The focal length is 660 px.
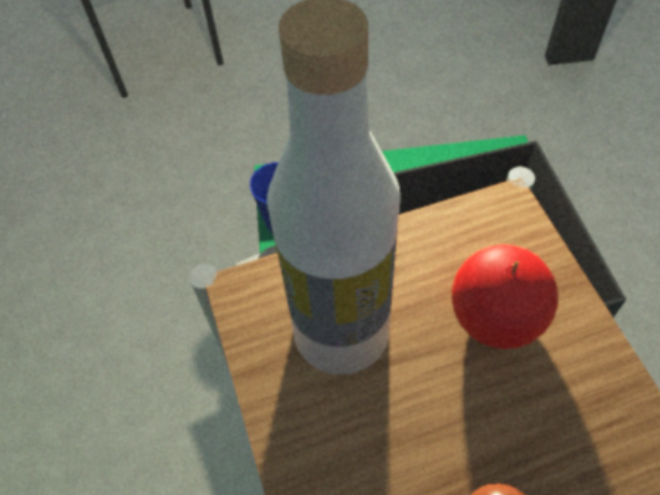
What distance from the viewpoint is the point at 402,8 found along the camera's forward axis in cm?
269.4

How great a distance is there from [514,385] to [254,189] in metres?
0.784

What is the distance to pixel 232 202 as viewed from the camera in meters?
2.187

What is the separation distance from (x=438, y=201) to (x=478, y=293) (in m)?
0.760

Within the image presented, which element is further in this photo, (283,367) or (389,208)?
(283,367)

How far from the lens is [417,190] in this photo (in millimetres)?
1073

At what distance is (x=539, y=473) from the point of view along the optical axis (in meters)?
0.361

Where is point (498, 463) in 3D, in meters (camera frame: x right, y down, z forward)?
(0.094, 0.120, 0.365)

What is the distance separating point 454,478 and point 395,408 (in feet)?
0.165

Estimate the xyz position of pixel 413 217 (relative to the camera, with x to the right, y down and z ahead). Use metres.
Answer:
(0.058, -0.021, 0.458)

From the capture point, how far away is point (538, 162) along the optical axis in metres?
1.051

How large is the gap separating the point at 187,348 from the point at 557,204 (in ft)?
4.023

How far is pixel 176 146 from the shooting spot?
2.331 meters

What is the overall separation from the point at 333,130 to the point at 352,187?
0.031 metres

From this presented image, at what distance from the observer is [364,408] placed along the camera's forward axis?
1.263ft

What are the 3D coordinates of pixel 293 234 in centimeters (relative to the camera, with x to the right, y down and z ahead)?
(-1.6, -0.5, 28.3)

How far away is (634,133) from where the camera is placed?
2.281m

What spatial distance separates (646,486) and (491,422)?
3.45 inches

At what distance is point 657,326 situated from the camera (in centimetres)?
188.1
